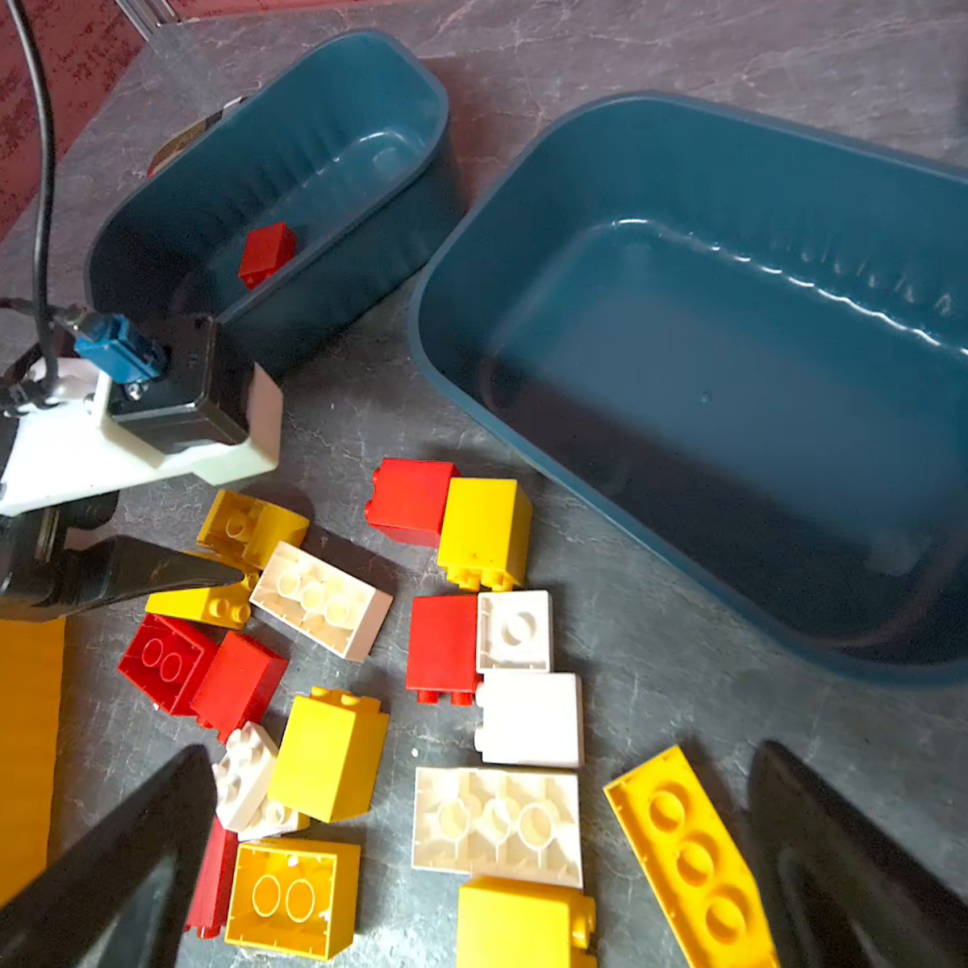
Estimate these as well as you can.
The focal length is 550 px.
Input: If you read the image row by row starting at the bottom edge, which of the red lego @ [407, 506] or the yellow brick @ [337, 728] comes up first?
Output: the yellow brick
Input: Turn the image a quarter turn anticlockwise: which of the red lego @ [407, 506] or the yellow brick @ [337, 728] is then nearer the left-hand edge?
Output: the red lego
